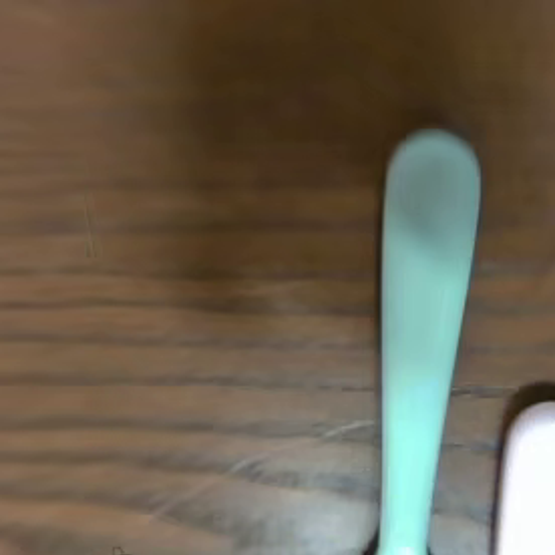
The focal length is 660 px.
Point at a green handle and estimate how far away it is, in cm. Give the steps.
Pixel: (433, 171)
Endpoints: (400, 553), (438, 131)
Span in the image = sqrt((438 - 400)^2 + (553 - 131)^2) = 424 px
Physical span: about 10.6 cm
Distance = focal length * physical span / span in the image = 660 * 10.6 / 424 = 16.5 cm
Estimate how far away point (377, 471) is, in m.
0.173
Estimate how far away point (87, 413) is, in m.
0.174
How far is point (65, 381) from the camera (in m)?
0.172
